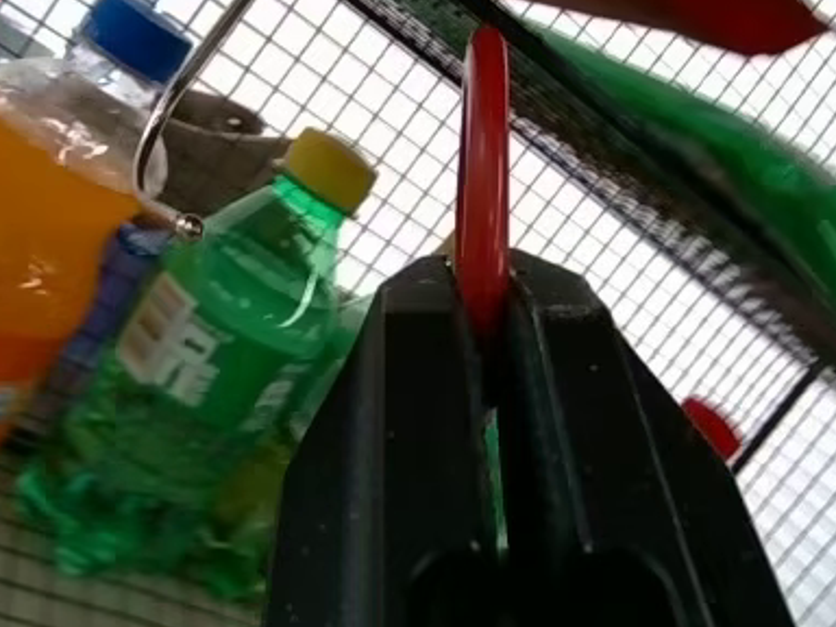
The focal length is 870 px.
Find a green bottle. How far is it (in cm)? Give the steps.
Location: (227, 334)
Edges: (71, 573), (349, 145)
Apparent size = √((349 - 71)² + (573 - 145)²) = 510 px
Actual size ≈ 17.7 cm
Distance from the camera = focal length · actual size / apparent size = 870 · 17.7 / 510 = 30.2 cm
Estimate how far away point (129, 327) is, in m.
0.29
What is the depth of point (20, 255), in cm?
25.4
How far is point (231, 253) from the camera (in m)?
0.29
